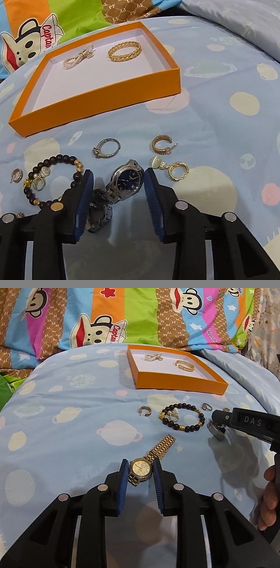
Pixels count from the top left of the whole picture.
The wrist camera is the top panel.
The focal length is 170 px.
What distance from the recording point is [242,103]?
0.486ft

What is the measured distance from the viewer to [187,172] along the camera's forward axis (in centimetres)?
12.3

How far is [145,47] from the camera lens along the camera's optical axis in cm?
25.1

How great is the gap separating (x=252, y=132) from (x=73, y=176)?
6.50 inches

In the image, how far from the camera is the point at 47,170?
0.486ft

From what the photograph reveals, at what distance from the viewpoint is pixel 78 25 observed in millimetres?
362

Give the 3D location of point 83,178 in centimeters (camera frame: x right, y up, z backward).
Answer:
(-3.5, -2.5, -10.0)

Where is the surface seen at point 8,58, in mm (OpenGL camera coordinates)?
(-390, 247, -343)

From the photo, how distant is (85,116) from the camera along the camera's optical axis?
176 millimetres

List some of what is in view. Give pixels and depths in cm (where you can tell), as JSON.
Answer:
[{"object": "pearl-and-gold earring", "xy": [174, 169], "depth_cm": 12.7}, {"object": "orange tray", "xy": [91, 105], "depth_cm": 16.5}, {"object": "gold hoop earring", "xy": [160, 145]}, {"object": "gold bangle", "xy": [124, 51]}, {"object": "silver ring", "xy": [106, 148]}, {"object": "black bead bracelet", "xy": [54, 182]}]

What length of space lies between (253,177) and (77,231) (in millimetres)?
126

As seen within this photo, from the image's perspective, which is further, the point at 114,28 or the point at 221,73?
the point at 114,28

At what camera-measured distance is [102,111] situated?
0.571ft

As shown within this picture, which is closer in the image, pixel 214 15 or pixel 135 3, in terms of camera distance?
pixel 214 15

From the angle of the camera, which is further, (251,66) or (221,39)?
(221,39)

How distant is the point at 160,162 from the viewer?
0.435 ft

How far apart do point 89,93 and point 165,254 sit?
0.152 meters

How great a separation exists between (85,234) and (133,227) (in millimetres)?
37
